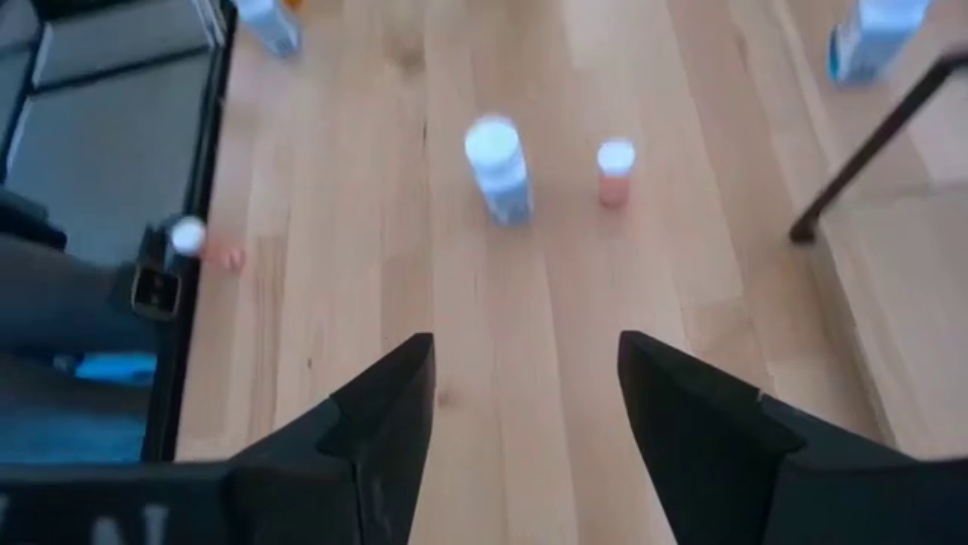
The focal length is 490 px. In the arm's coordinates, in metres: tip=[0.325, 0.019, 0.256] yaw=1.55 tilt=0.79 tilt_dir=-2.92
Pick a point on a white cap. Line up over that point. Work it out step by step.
White cap: pixel (186, 233)
Where the gripper would land: (585, 440)
Error right in the image: about -0.313 m
Error up in the image: about 0.163 m
Image right, in the arm's axes = (cos(yaw), sin(yaw)) = (cos(1.55), sin(1.55)) = (0.021, 1.000)
Image up, in the arm's axes = (-sin(yaw), cos(yaw)) = (-1.000, 0.021)
Move = error right * image right + error up * image up = -0.313 * (0.021, 1.000) + 0.163 * (-1.000, 0.021) = (-0.170, -0.310) m
Goal = tip + move = (0.325, 0.019) + (-0.170, -0.310) = (0.155, -0.291) m
Distance to move = sqrt((-0.170)^2 + (-0.310)^2) = 0.354 m
Lined up before the move (within 0.02 m)? 0.354 >= 0.02, so no
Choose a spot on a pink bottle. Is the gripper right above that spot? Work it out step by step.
Pink bottle: pixel (616, 152)
Where the gripper would land: (585, 440)
Error right in the image: about 0.039 m
Error up in the image: about 0.188 m
Image right, in the arm's axes = (cos(yaw), sin(yaw)) = (cos(1.55), sin(1.55)) = (0.021, 1.000)
Image up, in the arm's axes = (-sin(yaw), cos(yaw)) = (-1.000, 0.021)
Move = error right * image right + error up * image up = 0.039 * (0.021, 1.000) + 0.188 * (-1.000, 0.021) = (-0.187, 0.043) m
Goal = tip + move = (0.325, 0.019) + (-0.187, 0.043) = (0.138, 0.062) m
Distance to move = sqrt((-0.187)^2 + 0.043^2) = 0.192 m
Lined up (within 0.02 m)? 0.192 >= 0.02, so no
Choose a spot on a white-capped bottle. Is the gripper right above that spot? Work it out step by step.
White-capped bottle: pixel (492, 143)
Where the gripper would land: (585, 440)
Error right in the image: about -0.046 m
Error up in the image: about 0.193 m
Image right, in the arm's axes = (cos(yaw), sin(yaw)) = (cos(1.55), sin(1.55)) = (0.021, 1.000)
Image up, in the arm's axes = (-sin(yaw), cos(yaw)) = (-1.000, 0.021)
Move = error right * image right + error up * image up = -0.046 * (0.021, 1.000) + 0.193 * (-1.000, 0.021) = (-0.194, -0.042) m
Goal = tip + move = (0.325, 0.019) + (-0.194, -0.042) = (0.131, -0.023) m
Distance to move = sqrt((-0.194)^2 + (-0.042)^2) = 0.198 m
Lined up (within 0.02 m)? 0.198 >= 0.02, so no
